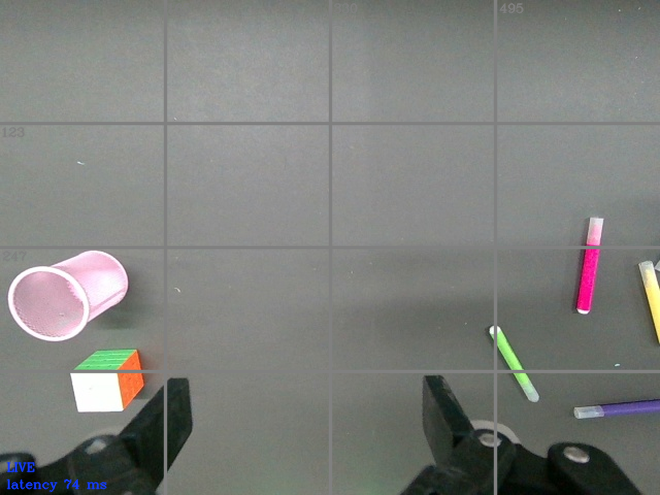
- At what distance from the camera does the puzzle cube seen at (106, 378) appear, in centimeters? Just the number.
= 51.8
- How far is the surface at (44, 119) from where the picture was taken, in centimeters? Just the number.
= 50.1
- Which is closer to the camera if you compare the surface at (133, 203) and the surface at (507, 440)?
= surface at (507, 440)
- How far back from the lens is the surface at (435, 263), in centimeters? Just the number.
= 53.6
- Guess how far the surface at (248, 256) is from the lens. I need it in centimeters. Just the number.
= 53.7
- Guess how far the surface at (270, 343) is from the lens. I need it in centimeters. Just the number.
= 56.5
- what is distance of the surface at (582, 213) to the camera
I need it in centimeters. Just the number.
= 51.9
